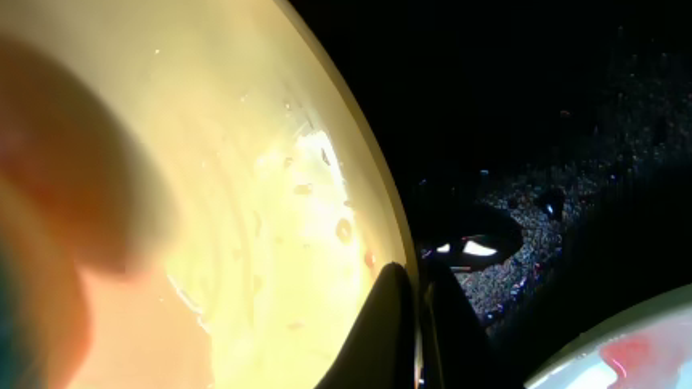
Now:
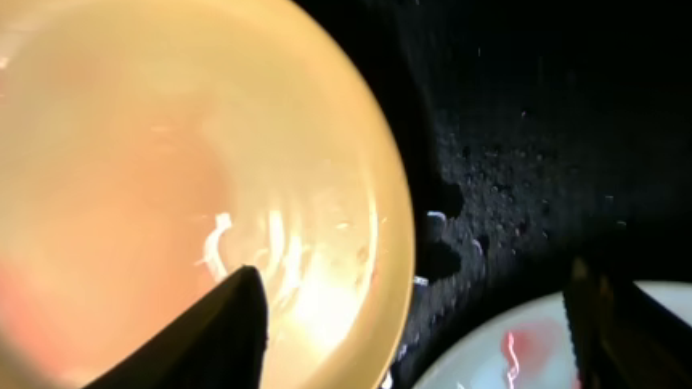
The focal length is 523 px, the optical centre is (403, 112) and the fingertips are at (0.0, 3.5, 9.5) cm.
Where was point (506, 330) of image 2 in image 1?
[612, 340]
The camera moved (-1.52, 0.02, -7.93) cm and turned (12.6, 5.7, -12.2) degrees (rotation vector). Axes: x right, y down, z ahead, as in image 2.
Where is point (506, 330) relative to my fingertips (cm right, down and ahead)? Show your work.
Same point in image 1: (612, 340)
Lens distortion: small
Without the rotation = (612, 340) rotated by (-12.6, -5.7, 12.2) degrees = (508, 523)
Disparity in y = 523 - 330 = 193 px
Pixels from centre = 523 - 112 = 411 px
Depth = (focal length * move down - pixels from centre * move ahead) / disparity = (523 * 0.02 - 411 * (-7.93)) / 193 = (10.46 - (-3259.23)) / 193 = 3269.69 / 193 = 16.9 cm
Right of the camera = (x - centre x) * depth / focal length = (506 - 403) * 16.9 / 523 = 3.3 cm
Down from the camera = (y - centre y) * depth / focal length = (330 - 112) * 16.9 / 523 = 7.0 cm
From the fingertips = (right, down, depth) - fingertips = (3.3, 7.0, 16.9) - (0.0, 3.5, 9.5) = (3.3, 3.5, 7.4) cm
If I closed now, would that point be between the fingertips? no
